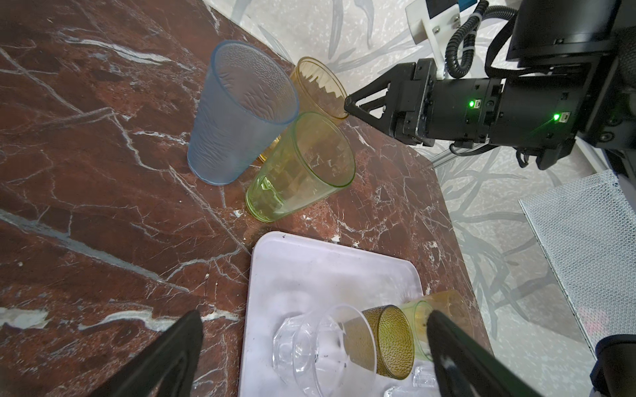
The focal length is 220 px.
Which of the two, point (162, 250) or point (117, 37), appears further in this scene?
point (117, 37)

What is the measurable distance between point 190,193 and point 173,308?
0.380ft

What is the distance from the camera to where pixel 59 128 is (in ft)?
0.688

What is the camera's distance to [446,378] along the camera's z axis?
8.4cm

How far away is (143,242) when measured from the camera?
21.9cm

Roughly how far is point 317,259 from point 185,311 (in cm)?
18.0

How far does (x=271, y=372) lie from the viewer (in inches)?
9.68

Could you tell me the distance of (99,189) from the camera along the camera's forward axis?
212 mm

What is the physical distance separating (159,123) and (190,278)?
0.178 meters

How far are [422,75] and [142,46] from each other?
1.135 ft

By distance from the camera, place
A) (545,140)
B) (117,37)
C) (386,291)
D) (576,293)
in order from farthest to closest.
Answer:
(576,293), (386,291), (117,37), (545,140)

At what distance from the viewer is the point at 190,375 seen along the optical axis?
0.279ft

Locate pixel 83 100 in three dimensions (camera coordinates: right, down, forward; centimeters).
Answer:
(-24.0, -9.4, 23.0)

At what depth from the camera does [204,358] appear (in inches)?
8.46

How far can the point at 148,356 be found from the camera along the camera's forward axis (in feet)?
0.222

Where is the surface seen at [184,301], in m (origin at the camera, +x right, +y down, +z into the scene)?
(-0.131, 0.097, 0.222)

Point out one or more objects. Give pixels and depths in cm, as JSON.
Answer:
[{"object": "pale lilac tray", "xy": [310, 268], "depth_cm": 32.7}]

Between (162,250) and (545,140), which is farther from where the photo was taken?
(162,250)
